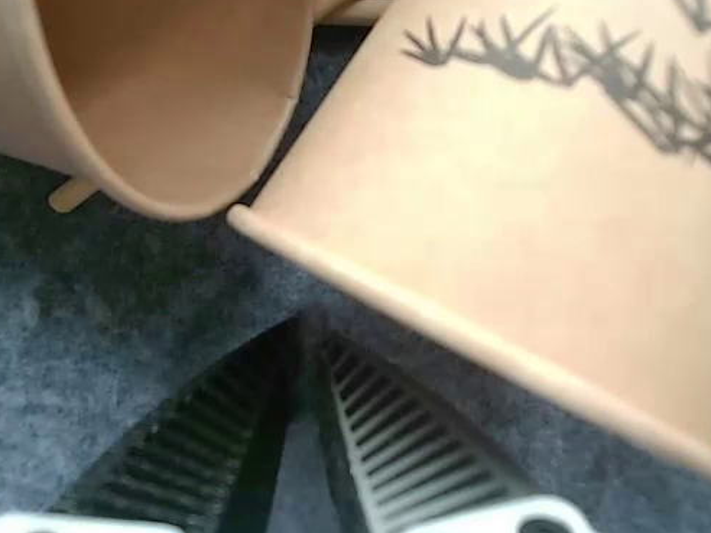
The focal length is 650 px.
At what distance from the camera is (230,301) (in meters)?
0.139

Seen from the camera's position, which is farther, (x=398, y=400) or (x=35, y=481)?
(x=35, y=481)

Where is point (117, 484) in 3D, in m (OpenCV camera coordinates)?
(-0.031, 0.029, 0.086)

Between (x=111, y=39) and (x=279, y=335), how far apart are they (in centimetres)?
6.6

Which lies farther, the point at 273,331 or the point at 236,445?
the point at 273,331

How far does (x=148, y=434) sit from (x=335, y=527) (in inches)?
2.13

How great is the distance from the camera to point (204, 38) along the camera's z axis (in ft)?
0.402

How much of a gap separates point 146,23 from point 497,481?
101mm

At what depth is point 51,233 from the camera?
5.60 inches

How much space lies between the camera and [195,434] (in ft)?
0.323

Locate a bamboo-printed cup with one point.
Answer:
(562,150)

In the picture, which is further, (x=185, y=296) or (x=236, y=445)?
(x=185, y=296)

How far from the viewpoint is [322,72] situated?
140 millimetres

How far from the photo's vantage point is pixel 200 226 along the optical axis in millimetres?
140

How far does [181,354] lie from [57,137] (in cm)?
7.2

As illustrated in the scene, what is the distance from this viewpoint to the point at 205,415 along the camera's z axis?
10.3cm

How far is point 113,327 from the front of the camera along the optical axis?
14.0 centimetres

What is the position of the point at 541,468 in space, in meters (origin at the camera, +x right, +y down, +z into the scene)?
(0.037, 0.040, 0.134)

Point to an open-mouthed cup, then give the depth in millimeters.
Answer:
(145,35), 123 millimeters
